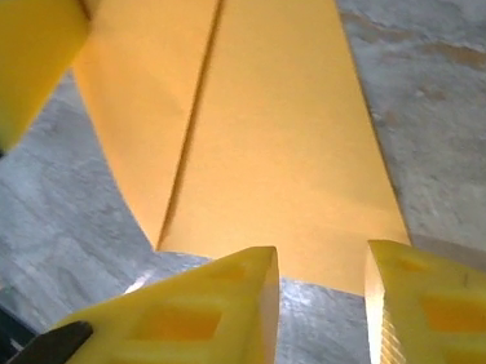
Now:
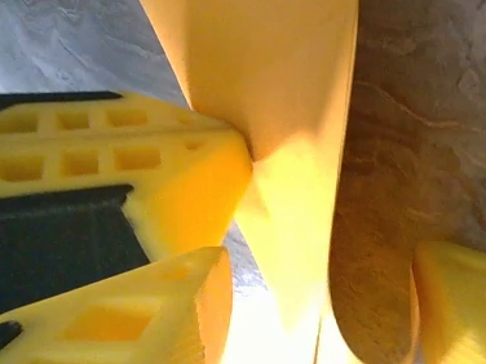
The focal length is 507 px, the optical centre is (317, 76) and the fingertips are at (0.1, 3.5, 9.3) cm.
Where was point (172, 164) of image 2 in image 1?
out of view
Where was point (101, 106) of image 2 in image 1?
out of view
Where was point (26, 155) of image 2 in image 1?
out of view
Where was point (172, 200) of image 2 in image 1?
out of view
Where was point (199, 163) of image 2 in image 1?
[16, 3]
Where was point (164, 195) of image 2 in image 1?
out of view
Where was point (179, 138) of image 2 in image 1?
out of view
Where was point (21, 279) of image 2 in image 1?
out of view
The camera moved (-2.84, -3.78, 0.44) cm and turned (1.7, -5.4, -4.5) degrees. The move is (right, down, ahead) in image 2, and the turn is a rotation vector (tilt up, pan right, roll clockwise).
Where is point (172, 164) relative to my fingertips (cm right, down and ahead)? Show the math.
Same point in image 1: out of view, so can't triangulate
Depth ≈ 11.3 cm
Right of the camera = (x - centre x) * depth / focal length = (172 - 317) * 11.3 / 507 = -3.2 cm
Down from the camera = (y - centre y) * depth / focal length = (164 - 76) * 11.3 / 507 = 2.0 cm
From the fingertips = (right, down, depth) - fingertips = (-3.2, 2.0, 11.3) - (0.1, 3.5, 9.3) = (-3.3, -1.5, 2.0) cm
If I closed now, would that point be between the fingertips? no
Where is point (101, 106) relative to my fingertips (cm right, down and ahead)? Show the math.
Same point in image 1: out of view, so can't triangulate
Depth ≈ 13.2 cm
Right of the camera = (x - centre x) * depth / focal length = (101 - 317) * 13.2 / 507 = -5.6 cm
Down from the camera = (y - centre y) * depth / focal length = (106 - 76) * 13.2 / 507 = 0.8 cm
From the fingertips = (right, down, depth) - fingertips = (-5.6, 0.8, 13.2) - (0.1, 3.5, 9.3) = (-5.7, -2.7, 3.9) cm
If I closed now, would that point be between the fingertips? no
